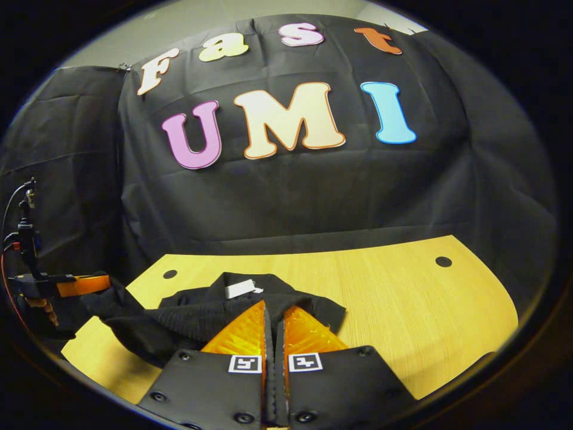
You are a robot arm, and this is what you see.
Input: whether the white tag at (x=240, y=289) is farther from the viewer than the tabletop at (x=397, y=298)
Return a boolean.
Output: true
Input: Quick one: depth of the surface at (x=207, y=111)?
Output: around 25.3 in
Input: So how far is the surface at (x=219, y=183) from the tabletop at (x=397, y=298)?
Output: around 29.0 in
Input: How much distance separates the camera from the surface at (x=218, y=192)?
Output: around 30.0 in
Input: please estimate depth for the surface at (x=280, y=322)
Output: around 4.1 in
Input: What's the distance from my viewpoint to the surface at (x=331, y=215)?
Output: around 29.6 in
